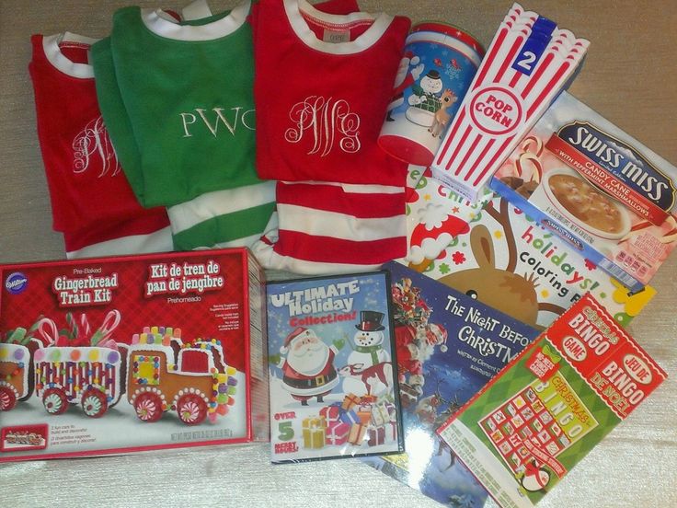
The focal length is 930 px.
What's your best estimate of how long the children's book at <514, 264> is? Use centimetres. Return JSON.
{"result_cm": 27.3}
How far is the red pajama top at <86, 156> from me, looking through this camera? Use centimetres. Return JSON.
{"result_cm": 101.1}
